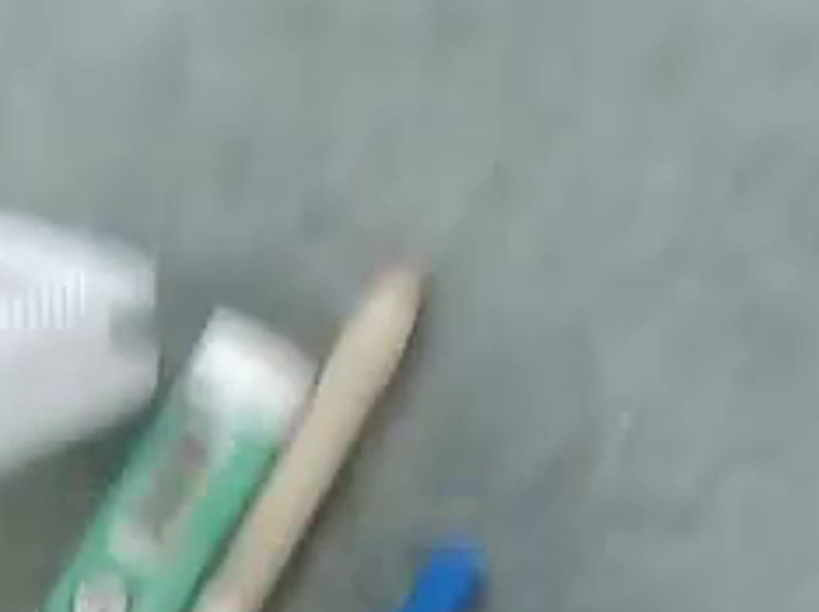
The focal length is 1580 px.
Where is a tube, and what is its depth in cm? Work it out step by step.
Pixel: (138, 557)
Edge pixels: (87, 524), (198, 591)
Apparent span = sqrt((198 - 87)^2 + (591 - 524)^2) = 130 px
Real span ≈ 2.1 cm
Distance from the camera = focal length * real span / apparent span = 1580 * 2.1 / 130 = 25.5 cm
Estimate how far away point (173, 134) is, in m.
0.28
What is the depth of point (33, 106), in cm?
27.2
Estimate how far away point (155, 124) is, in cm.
27.5
